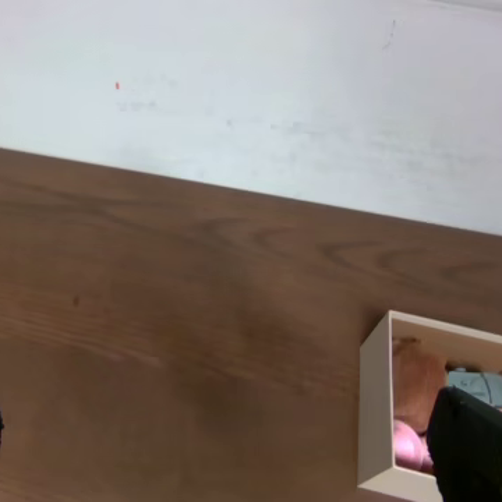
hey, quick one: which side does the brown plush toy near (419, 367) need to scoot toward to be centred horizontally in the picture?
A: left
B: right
A
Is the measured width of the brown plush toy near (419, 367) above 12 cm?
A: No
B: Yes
A
